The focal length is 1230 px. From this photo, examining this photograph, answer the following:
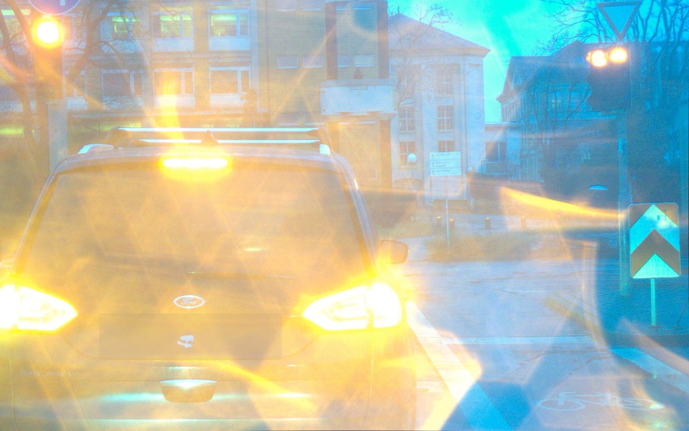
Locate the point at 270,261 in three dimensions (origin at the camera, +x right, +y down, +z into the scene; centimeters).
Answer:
(-28, 19, 477)

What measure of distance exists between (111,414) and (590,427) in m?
8.56

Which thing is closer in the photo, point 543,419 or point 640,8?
point 543,419

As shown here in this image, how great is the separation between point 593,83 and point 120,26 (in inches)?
193

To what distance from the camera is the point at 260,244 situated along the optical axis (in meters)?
4.79

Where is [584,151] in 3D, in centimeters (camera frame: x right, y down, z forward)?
(247, -61, 1253)

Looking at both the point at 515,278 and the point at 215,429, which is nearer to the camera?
the point at 215,429

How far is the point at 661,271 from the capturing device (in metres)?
12.4

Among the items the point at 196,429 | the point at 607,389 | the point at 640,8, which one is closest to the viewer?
the point at 196,429

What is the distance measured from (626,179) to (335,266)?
8218 mm

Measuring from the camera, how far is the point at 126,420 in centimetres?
466

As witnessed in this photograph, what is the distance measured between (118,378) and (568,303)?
8.39m

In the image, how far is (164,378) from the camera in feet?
15.4

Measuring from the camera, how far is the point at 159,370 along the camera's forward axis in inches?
184

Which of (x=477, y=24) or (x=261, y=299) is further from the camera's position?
(x=477, y=24)

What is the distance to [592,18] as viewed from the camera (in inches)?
609

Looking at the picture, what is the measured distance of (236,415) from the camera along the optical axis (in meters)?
4.66

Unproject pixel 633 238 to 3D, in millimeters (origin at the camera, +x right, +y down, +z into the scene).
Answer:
(2962, 278, 12477)

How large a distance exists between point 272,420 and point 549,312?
825cm

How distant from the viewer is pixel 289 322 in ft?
15.6

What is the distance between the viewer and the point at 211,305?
15.6 feet

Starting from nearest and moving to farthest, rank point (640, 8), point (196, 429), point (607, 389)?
1. point (196, 429)
2. point (607, 389)
3. point (640, 8)

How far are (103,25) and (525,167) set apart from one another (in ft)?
15.1
